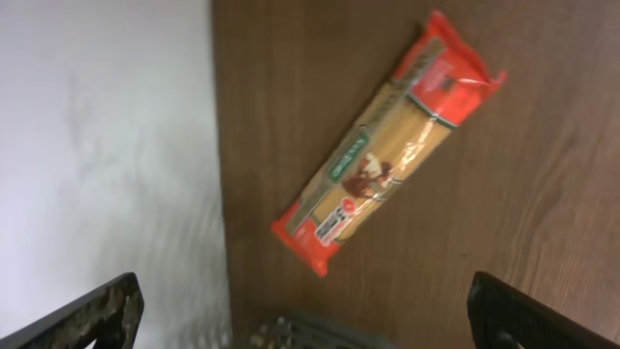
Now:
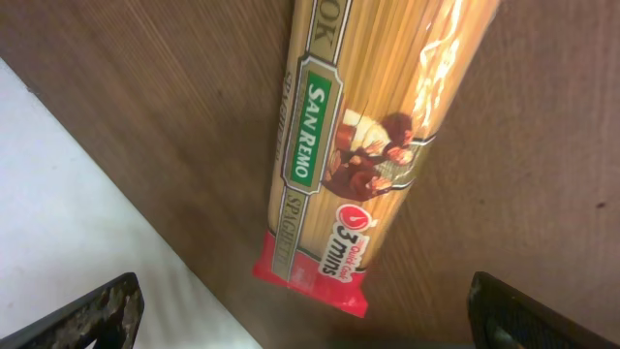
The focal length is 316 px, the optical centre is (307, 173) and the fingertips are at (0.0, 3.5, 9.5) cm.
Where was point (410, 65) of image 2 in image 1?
[401, 147]
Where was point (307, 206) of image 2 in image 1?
[328, 191]
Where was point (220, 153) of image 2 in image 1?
[294, 150]
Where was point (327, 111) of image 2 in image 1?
[361, 150]
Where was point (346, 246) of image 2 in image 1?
[336, 221]
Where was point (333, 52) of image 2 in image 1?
[374, 129]
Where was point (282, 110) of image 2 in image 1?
[342, 141]
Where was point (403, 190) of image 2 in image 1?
[378, 202]
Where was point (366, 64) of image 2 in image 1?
[385, 139]
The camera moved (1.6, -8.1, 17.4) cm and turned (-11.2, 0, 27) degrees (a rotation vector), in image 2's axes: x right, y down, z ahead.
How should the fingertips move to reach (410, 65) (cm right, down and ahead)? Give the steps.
In image 1: (401, 147)
Lens distortion: small
Without the rotation = (401, 147) rotated by (11.2, 0, -27) degrees = (368, 43)
Parallax in x = 368 − 410 = -42 px
Pixels from centre = 368 − 307 = 61 px
Depth = (focal length × move right − pixels from centre × move ahead) / parallax = (316 × 1.6 − 61 × 17.4) / (-42) = (505.6 − 1061.4) / (-42) = -555.8 / (-42) = 13.2 cm
Right of the camera = (x − centre x) × depth / focal length = (410 − 307) × 13.2 / 316 = 4.3 cm
Down from the camera = (y − centre y) × depth / focal length = (65 − 173) × 13.2 / 316 = -4.5 cm
From the fingertips = (right, down, depth) − fingertips = (4.3, -4.5, 13.2) − (0.0, 3.5, 9.5) = (4.3, -8.0, 3.7) cm
Between the fingers? no
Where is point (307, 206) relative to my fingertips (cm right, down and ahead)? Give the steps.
In image 1: (328, 191)
Lens distortion: small
Without the rotation = (328, 191) rotated by (11.2, 0, -27) degrees = (320, 120)
Parallax in y = 120 − 206 = -86 px
Pixels from centre = 120 − 173 = -53 px
Depth = (focal length × move down − pixels from centre × move ahead) / parallax = (316 × (-8.1) − (-53) × 17.4) / (-86) = (-2559.6 − (-922.2)) / (-86) = -1637.4 / (-86) = 19.0 cm
Right of the camera = (x − centre x) × depth / focal length = (307 − 307) × 19.0 / 316 = 0.0 cm
Down from the camera = (y − centre y) × depth / focal length = (206 − 173) × 19.0 / 316 = 2.0 cm
From the fingertips = (right, down, depth) − fingertips = (0.0, 2.0, 19.0) − (0.0, 3.5, 9.5) = (0.0, -1.5, 9.5) cm
Between the fingers? no
